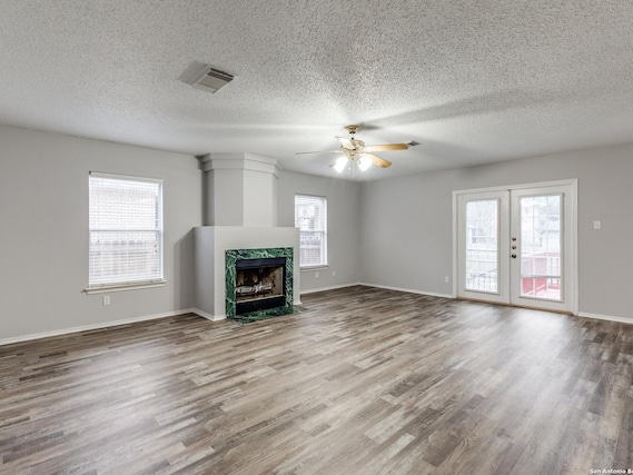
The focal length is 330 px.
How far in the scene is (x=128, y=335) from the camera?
14.2 ft

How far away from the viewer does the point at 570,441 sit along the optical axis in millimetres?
1996

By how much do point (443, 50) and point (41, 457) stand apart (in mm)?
3668

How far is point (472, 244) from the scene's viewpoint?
627cm

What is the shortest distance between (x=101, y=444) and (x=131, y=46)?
2.66 m

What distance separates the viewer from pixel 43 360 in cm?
350

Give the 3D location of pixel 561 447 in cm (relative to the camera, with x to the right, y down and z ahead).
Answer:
(148, 128, 194)

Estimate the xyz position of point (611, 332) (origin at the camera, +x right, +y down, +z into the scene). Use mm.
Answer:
(3858, 1238, 4157)

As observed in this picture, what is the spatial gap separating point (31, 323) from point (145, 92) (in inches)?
129

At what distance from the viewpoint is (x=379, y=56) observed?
243cm

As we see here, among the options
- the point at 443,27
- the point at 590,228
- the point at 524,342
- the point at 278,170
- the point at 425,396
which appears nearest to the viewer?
the point at 443,27

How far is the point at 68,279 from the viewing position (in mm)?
4486

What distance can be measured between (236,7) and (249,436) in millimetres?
2641

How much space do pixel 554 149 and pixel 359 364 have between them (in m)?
4.54

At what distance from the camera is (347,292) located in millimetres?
7271

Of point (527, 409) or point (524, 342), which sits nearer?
point (527, 409)

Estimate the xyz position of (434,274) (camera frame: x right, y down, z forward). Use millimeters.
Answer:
(2472, 769, 6793)

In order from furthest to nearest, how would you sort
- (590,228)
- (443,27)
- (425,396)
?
1. (590,228)
2. (425,396)
3. (443,27)

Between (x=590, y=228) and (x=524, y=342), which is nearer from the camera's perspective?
(x=524, y=342)

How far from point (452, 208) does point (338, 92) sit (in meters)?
4.32

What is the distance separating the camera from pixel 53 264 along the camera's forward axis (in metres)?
4.39

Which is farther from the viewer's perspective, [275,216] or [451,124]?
[275,216]

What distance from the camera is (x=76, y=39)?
7.56ft
